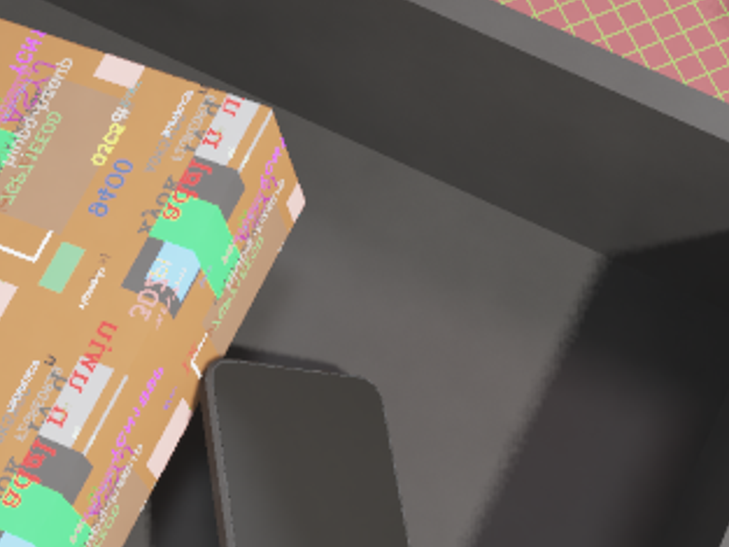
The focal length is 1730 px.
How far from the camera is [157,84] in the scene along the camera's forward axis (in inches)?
22.85

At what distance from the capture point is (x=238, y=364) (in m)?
0.591

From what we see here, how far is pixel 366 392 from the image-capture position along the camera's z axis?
24.23 inches

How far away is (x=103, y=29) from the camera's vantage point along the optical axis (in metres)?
0.688

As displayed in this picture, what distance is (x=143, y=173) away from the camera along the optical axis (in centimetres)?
56.5

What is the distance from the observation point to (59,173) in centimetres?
57.0

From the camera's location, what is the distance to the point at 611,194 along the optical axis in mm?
623
